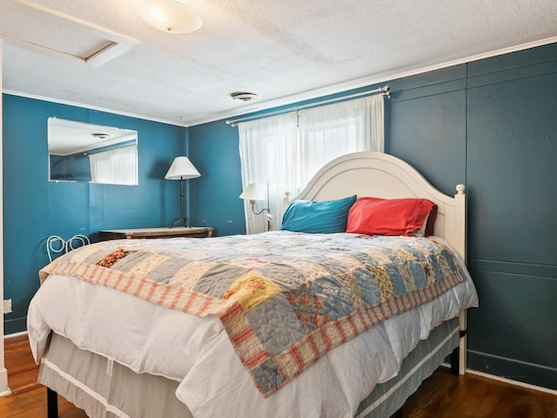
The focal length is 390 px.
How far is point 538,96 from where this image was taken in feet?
8.46

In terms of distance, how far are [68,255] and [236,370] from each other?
1380 mm

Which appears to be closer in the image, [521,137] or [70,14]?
[70,14]

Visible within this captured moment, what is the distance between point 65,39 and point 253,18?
124 cm

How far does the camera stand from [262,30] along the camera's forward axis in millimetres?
2352

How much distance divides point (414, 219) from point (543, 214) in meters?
0.80

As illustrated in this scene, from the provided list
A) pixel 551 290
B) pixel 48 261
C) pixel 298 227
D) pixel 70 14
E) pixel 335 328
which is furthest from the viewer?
pixel 48 261

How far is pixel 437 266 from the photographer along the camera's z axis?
89.4 inches

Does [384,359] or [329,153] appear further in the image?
[329,153]

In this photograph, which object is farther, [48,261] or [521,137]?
[48,261]

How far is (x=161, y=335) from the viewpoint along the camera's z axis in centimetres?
129

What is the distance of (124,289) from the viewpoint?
154 centimetres

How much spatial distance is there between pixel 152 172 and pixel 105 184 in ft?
2.00

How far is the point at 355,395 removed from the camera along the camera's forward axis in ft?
4.12

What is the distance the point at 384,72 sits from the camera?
3152 millimetres

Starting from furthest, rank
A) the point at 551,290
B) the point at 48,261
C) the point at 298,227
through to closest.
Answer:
the point at 48,261 > the point at 298,227 > the point at 551,290

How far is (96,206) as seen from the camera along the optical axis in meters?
4.11

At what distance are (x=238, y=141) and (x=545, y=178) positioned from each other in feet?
9.66

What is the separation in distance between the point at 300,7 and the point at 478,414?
2.43 meters

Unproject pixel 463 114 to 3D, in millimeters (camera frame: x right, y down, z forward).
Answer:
(1363, -700, 2871)

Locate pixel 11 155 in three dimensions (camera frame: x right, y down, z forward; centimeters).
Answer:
(-244, -49, 348)

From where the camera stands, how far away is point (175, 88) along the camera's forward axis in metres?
3.46

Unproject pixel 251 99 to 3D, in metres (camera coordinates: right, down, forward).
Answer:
(-0.27, -1.08, 3.79)
